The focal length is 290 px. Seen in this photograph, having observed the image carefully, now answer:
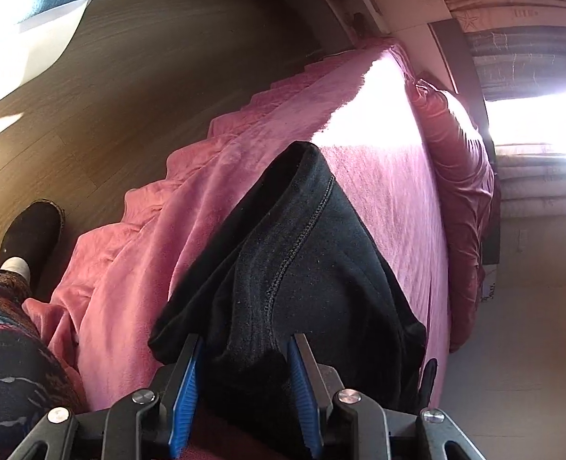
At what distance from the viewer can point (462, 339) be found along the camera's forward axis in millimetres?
1502

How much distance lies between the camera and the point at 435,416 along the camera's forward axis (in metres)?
0.063

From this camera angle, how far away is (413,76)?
1209mm

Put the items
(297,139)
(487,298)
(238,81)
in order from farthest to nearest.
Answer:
(487,298), (238,81), (297,139)

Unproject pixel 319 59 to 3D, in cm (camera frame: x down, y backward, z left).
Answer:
(-90.0, -133.6, -21.5)

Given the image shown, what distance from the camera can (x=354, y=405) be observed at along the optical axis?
7.0 centimetres

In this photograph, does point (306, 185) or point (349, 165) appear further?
point (349, 165)

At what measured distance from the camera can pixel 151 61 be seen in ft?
1.987

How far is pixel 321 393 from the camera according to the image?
0.077 m

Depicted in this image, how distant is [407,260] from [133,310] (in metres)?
0.436

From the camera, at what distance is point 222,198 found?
0.241 metres

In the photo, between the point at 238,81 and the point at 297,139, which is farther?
the point at 238,81

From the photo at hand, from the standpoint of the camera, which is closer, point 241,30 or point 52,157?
point 52,157

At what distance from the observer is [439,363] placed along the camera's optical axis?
97.1 cm

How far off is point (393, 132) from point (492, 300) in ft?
8.630

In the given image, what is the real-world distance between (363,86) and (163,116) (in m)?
0.458

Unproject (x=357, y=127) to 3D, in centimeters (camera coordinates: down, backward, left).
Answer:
(-14.5, -38.2, -10.7)

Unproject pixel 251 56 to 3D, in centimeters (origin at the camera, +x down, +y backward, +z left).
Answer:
(-64.9, -93.6, 9.3)

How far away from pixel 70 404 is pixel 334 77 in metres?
0.694

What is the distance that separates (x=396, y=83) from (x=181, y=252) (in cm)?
84.5

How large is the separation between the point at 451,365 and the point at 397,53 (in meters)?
2.233

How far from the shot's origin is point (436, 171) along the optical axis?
1.055 metres

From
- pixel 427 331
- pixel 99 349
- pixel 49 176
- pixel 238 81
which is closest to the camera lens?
pixel 99 349
